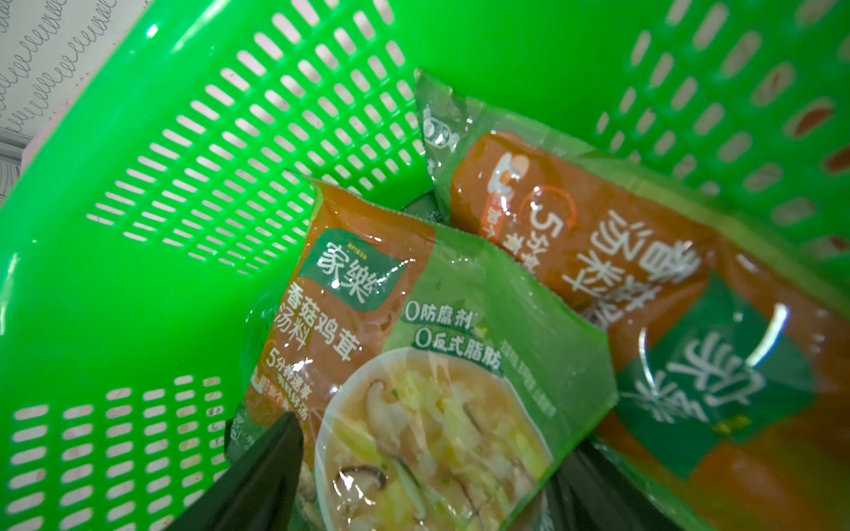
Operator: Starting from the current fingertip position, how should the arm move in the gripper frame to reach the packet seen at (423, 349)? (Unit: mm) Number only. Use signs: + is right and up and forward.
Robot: +1, +24, +7
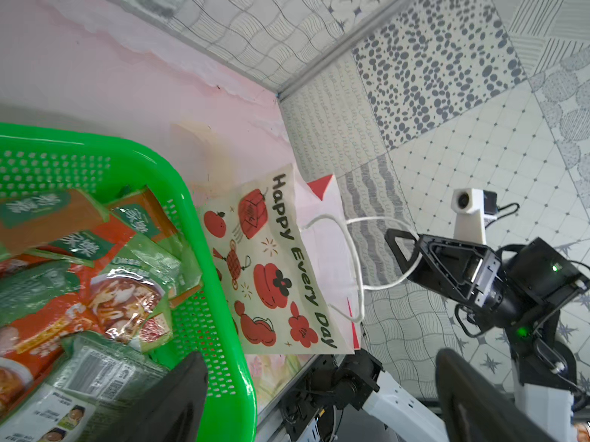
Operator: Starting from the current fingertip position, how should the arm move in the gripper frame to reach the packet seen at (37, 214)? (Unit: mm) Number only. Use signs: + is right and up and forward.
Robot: -223, +2, +118
